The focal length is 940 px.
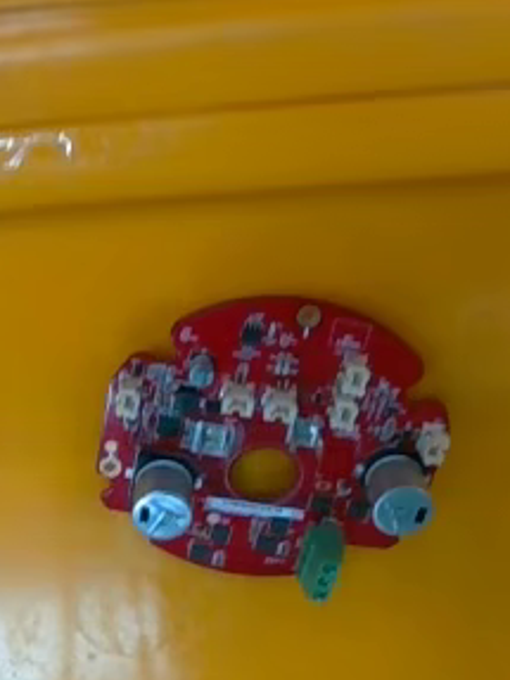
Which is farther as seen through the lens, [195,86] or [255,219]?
[255,219]

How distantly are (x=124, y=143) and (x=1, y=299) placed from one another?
0.086 metres

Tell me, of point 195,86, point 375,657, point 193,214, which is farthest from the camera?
point 375,657

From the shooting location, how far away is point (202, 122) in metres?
0.168

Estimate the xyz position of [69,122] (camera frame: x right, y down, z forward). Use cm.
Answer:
(-3.3, -3.9, 16.6)

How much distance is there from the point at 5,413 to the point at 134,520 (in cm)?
4.6

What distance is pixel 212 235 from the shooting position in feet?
0.783

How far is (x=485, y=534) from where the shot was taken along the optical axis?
10.91 inches

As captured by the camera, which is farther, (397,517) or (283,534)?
(283,534)

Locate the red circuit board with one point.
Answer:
[269,441]

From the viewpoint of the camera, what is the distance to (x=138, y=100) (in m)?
0.166

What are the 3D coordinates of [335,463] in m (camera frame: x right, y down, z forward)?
(0.021, 0.033, 0.253)

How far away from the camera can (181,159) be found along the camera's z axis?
0.558ft

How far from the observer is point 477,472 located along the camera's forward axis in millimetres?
270

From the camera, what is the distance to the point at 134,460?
250 mm

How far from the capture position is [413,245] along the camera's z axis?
24.5 cm

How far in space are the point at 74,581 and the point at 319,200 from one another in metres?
0.131

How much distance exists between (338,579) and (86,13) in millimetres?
172
